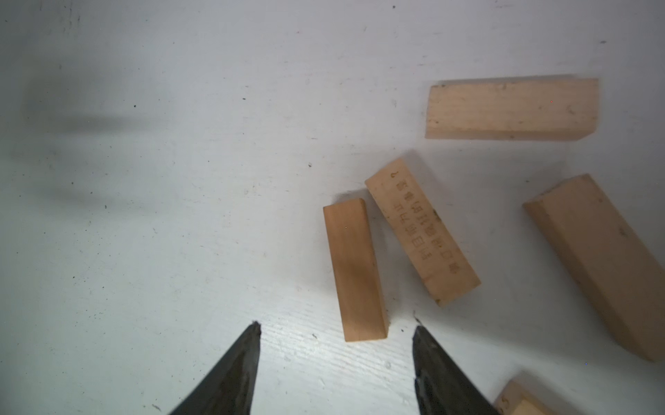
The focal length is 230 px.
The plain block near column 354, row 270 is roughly 25 mm across.
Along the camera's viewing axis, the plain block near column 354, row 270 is 134 mm out.
